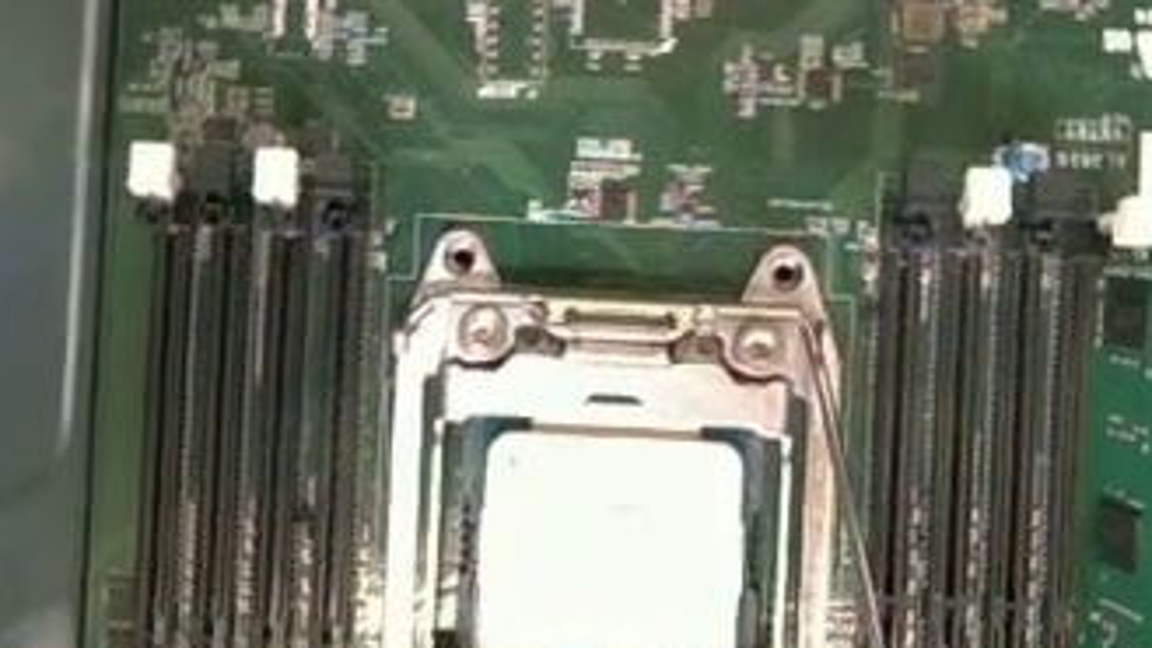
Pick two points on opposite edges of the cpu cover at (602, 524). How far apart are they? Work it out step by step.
True size: about 7.5 cm
Edge pixels: (391, 518), (836, 532)
Size in the image = sqrt((836 - 391)^2 + (532 - 518)^2) = 445 px
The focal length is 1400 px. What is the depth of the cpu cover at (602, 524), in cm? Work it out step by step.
Depth = focal length * true size / size in the image = 1400 * 7.5 / 445 = 23.6 cm
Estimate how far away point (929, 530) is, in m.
0.234
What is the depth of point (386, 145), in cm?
24.1
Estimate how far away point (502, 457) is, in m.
0.230
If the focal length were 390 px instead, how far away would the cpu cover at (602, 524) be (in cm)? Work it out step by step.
Depth = focal length * true size / size in the image = 390 * 7.5 / 445 = 6.6 cm
